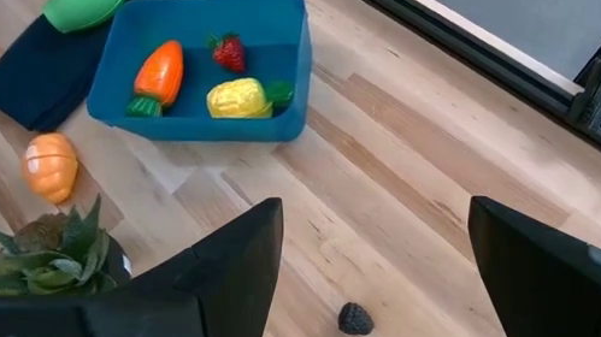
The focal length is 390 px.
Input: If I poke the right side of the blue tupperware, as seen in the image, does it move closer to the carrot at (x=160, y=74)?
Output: yes
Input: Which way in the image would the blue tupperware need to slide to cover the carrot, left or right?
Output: left
